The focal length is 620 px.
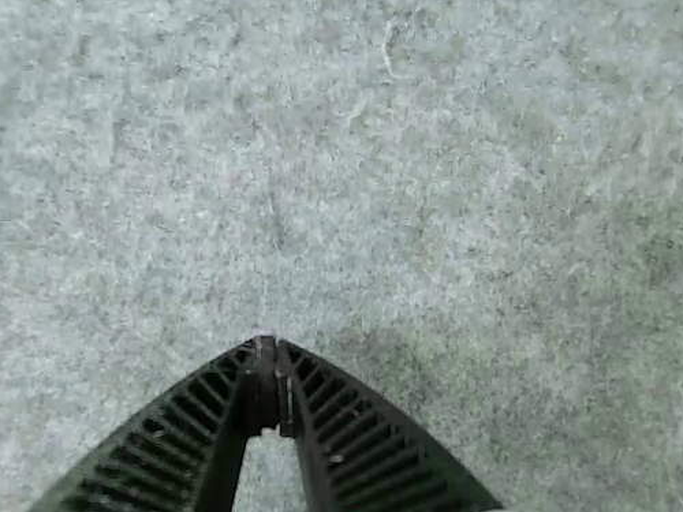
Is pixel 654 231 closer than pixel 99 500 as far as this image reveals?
No

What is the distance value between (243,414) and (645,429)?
0.091 metres

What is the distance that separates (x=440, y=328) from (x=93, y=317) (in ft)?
0.288

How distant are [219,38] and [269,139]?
3.8cm

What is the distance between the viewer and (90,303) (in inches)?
6.20

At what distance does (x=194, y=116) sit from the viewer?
17.4cm

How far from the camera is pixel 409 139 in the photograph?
171mm

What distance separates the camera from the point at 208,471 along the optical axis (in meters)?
0.091

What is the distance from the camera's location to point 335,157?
170 millimetres

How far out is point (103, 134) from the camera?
6.81 inches

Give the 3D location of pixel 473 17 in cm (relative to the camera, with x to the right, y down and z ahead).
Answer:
(3.8, -6.9, 18.3)

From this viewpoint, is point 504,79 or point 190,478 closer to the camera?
point 190,478

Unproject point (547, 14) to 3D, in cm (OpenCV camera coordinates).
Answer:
(5.9, -6.9, 18.3)

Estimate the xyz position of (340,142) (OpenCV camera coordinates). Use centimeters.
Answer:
(0.0, -3.1, 17.1)

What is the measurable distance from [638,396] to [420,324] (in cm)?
5.1

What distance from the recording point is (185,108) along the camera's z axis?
0.575 feet

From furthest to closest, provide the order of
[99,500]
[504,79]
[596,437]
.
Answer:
[504,79]
[596,437]
[99,500]

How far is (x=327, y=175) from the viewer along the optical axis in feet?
0.551

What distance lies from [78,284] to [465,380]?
10.1cm

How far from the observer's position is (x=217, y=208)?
0.542 ft

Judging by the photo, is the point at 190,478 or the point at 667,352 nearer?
the point at 190,478

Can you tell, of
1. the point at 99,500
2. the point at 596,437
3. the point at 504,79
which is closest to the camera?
the point at 99,500

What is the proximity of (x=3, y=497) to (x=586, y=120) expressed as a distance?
0.175m
